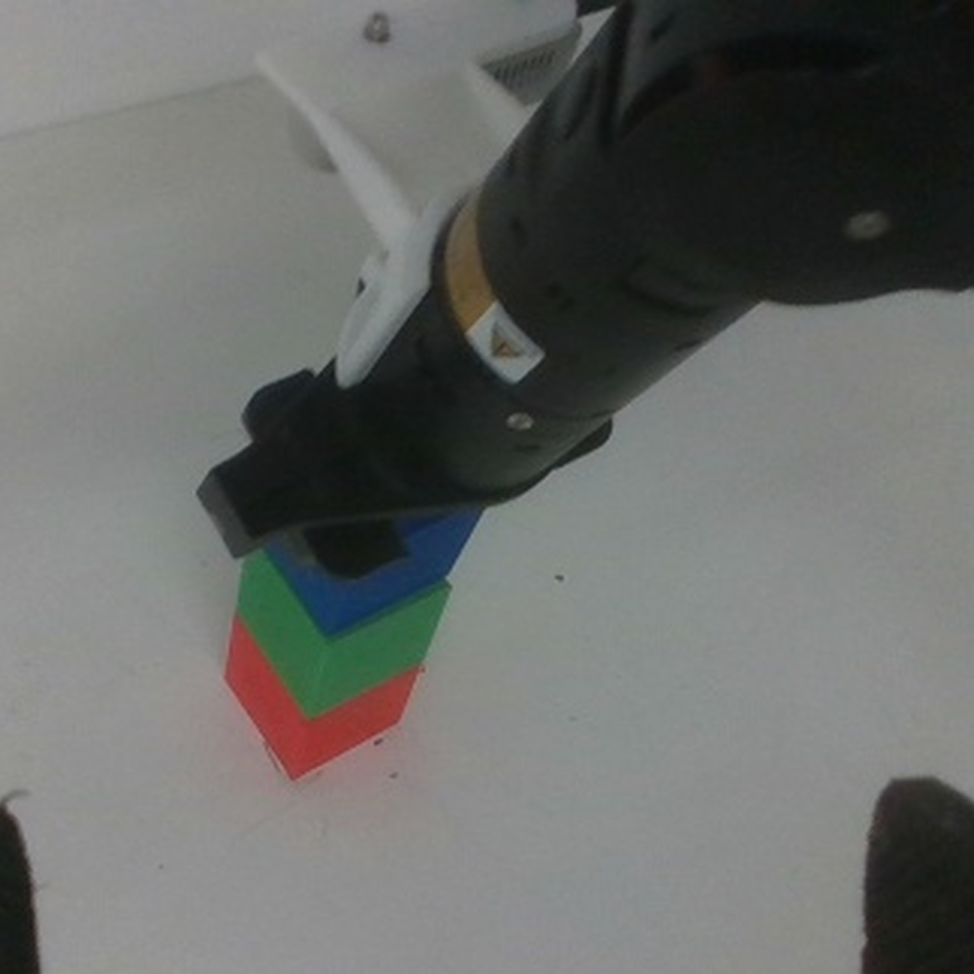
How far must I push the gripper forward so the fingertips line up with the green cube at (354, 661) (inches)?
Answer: 12.3 in
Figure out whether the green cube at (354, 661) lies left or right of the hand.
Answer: left
